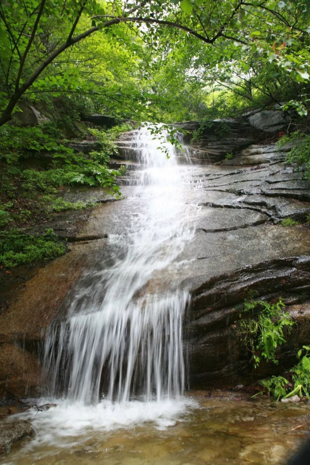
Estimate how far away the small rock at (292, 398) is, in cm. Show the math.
Opposite edges: (281, 402), (299, 397)
Actual size ~ 25.0 cm
Apparent size = sqrt((299 - 281)**2 + (402 - 397)**2) = 19 px
Focal length ~ 240 px
Distance = focal length * actual size / apparent size = 240 * 25.0 / 19 = 315.8 cm
